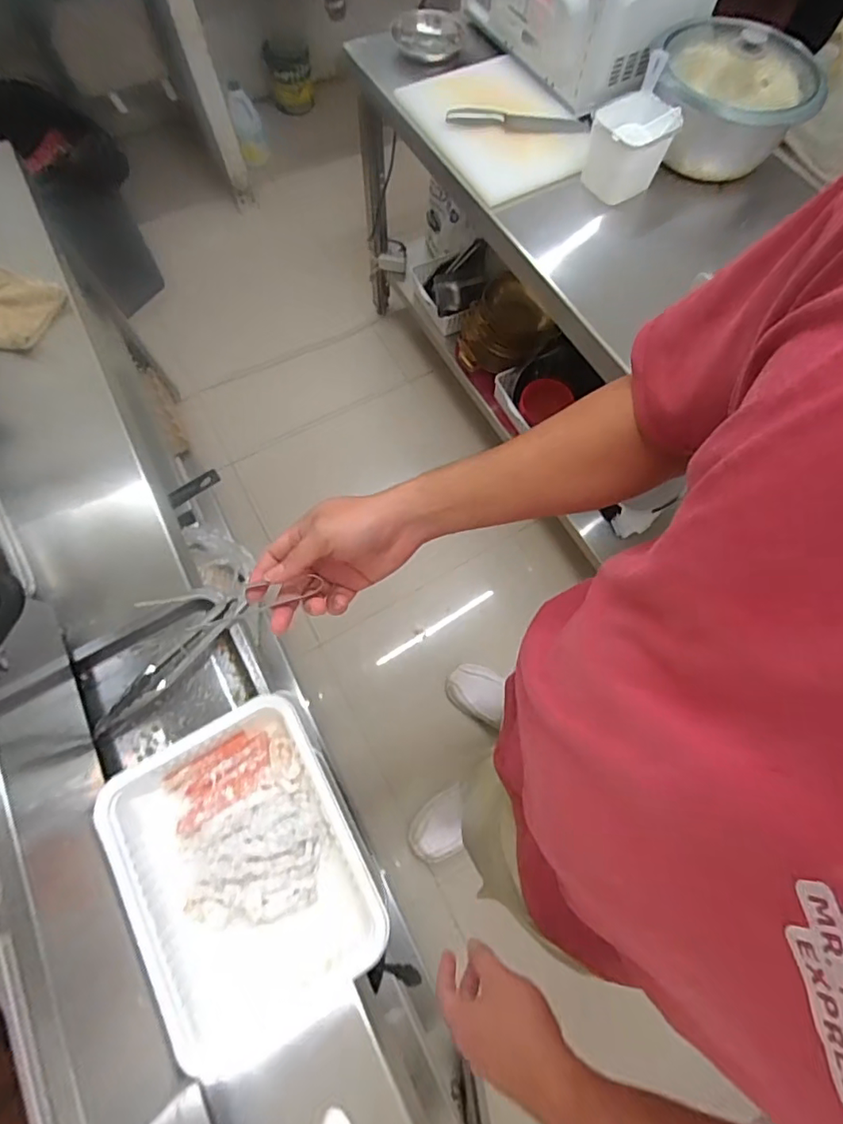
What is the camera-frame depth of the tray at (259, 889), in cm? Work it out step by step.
Edge pixels: (175, 744), (302, 1031)
Real span across the line of sight ≈ 30.3 cm
Apparent span = √((302 − 175)² + (1031 − 744)²) = 314 px
Focal length ≈ 540 px
Depth = focal length × real span ÷ apparent span = 540 × 30.3 ÷ 314 = 52.1 cm
